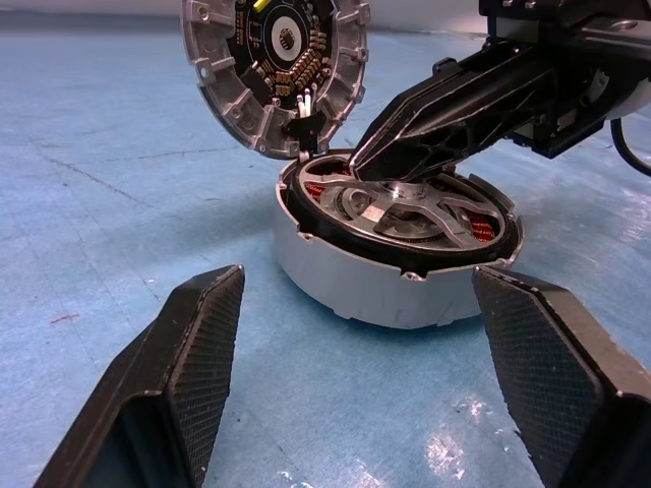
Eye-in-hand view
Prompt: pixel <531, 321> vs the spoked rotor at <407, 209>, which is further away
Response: The spoked rotor at <407, 209>.

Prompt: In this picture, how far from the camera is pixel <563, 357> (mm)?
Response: 68 mm.

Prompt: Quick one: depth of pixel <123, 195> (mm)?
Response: 194 mm.

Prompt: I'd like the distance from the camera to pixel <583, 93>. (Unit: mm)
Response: 141 mm.

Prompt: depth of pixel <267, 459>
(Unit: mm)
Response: 105 mm.

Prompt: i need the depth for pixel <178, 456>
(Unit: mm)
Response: 66 mm.

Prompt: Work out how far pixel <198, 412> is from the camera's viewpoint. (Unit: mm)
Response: 72 mm.

